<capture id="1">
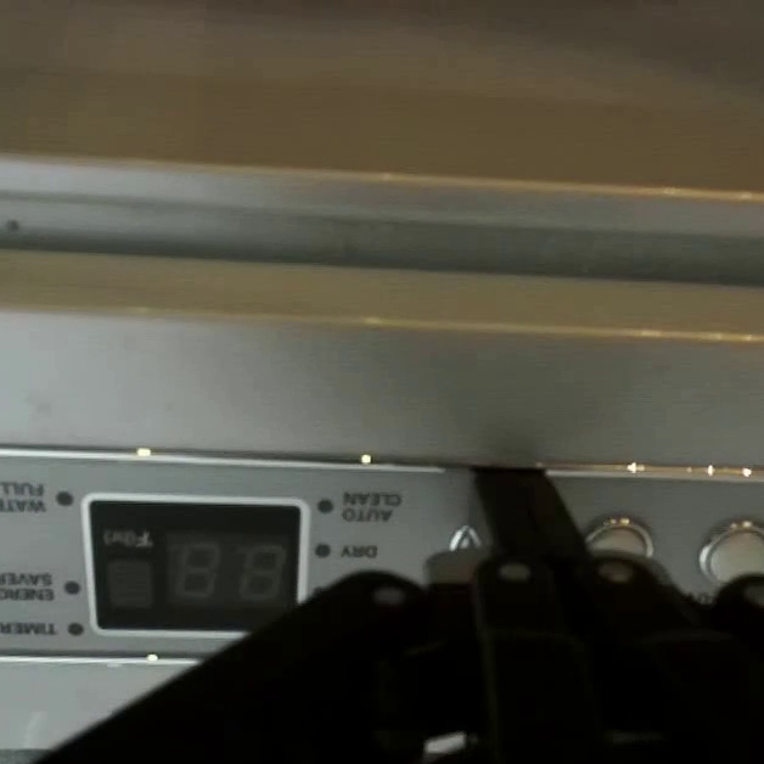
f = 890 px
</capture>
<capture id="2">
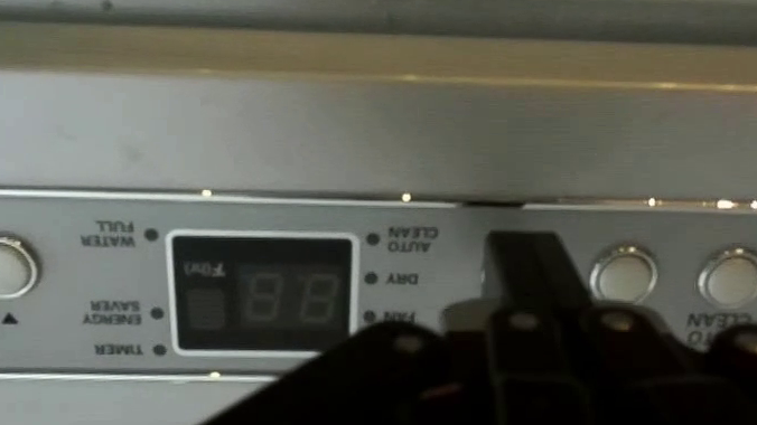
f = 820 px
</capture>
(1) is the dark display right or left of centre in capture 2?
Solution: Left
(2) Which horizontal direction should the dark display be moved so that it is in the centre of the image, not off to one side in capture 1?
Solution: Right
